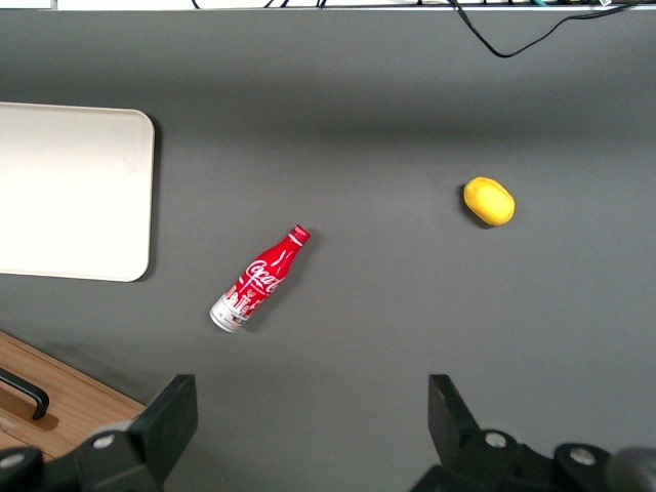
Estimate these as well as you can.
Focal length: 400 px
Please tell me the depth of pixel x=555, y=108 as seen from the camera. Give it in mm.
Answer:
610 mm
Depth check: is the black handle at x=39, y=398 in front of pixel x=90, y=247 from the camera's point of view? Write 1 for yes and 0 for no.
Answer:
1
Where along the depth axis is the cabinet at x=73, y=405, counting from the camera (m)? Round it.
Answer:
0.57 m
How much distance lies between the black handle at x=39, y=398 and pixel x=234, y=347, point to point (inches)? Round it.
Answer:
10 in
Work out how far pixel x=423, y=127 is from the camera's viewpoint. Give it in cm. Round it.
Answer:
61 cm
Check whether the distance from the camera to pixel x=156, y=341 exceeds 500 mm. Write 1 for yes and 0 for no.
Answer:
1
